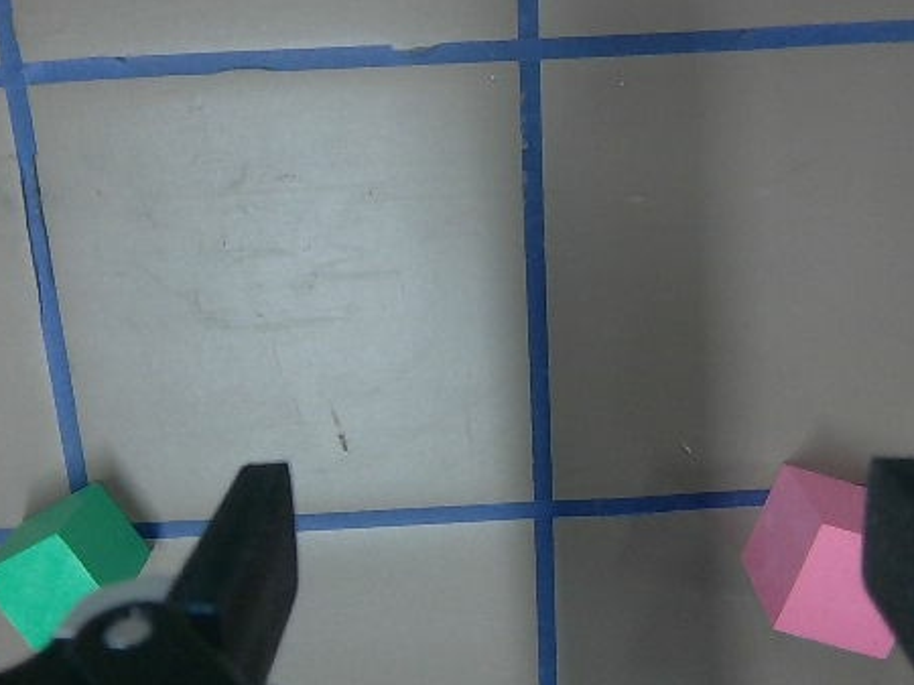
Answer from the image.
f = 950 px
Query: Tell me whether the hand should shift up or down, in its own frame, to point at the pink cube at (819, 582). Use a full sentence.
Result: For pointing at the pink cube at (819, 582), the required vertical shift in the gripper's own frame is down.
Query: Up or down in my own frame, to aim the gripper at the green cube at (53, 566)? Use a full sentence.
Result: To aim directly at the green cube at (53, 566), the end effector must shift, in its own frame, down.
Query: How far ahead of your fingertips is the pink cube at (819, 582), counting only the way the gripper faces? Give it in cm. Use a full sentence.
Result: Depth-wise, along the approach, the pink cube at (819, 582) lies in front of the fingers by 26.1 centimetres.
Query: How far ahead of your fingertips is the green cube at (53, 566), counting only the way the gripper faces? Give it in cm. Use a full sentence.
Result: Depth-wise, along the approach, the green cube at (53, 566) lies in front of the fingers by 25.7 centimetres.
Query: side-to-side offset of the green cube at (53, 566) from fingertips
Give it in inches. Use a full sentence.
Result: The horizontal offset in the image from the tool tip to the green cube at (53, 566) is 9.2 inches to the left.
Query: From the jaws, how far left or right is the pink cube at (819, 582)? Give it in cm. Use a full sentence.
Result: In the left-right direction, the pink cube at (819, 582) is displaced from the claw by 12.8 centimetres to the right.
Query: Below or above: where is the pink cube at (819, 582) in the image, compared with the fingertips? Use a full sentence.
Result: The pink cube at (819, 582) appears below the fingertips in the image.
